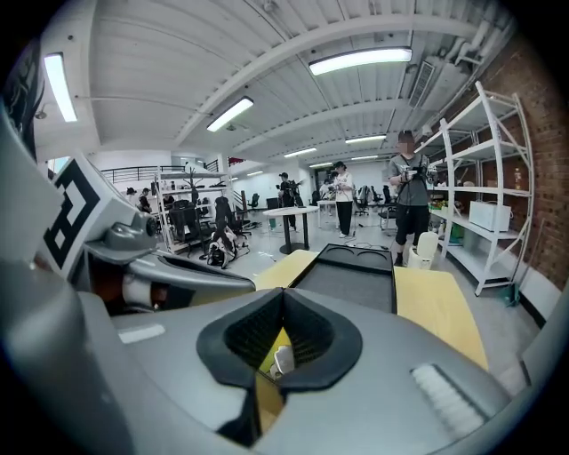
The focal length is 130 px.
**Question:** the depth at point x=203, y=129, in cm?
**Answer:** about 365.3 centimetres

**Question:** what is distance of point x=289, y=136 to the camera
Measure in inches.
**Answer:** about 211.7 inches

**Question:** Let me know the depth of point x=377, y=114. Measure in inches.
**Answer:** about 131.9 inches

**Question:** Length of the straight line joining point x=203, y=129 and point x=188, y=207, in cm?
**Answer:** about 277.3 centimetres

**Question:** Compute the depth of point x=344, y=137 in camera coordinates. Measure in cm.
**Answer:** about 556.1 centimetres

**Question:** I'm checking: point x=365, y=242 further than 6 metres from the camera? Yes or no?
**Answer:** no

